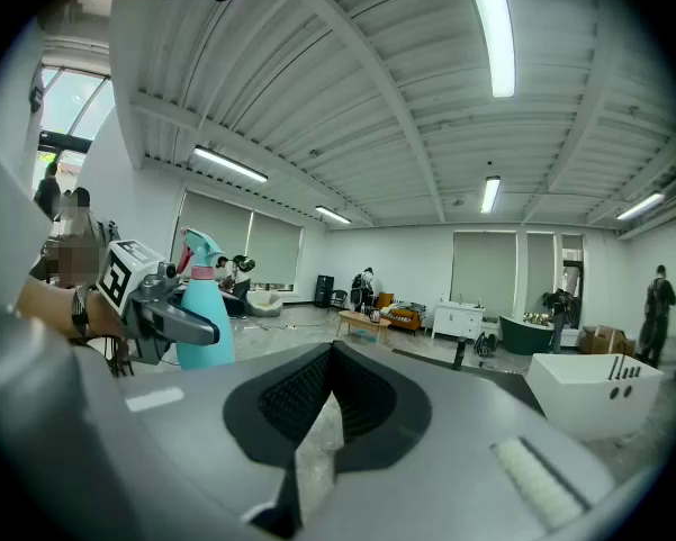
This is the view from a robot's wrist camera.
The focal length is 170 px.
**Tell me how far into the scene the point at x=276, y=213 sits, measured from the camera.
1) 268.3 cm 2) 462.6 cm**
2

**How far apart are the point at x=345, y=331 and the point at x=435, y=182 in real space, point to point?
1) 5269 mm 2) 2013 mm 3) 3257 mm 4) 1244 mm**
3

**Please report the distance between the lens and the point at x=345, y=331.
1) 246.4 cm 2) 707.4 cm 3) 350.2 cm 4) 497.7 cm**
3

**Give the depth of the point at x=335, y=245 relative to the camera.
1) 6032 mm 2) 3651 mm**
1

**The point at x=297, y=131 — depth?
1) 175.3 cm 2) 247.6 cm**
1

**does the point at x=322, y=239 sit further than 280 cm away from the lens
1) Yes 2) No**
1

